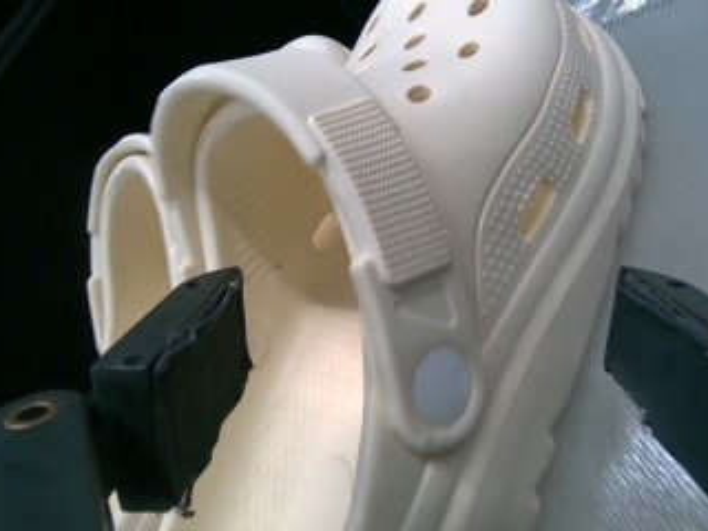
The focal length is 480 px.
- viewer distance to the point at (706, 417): 67 millimeters.
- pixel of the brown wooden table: Not in this picture.
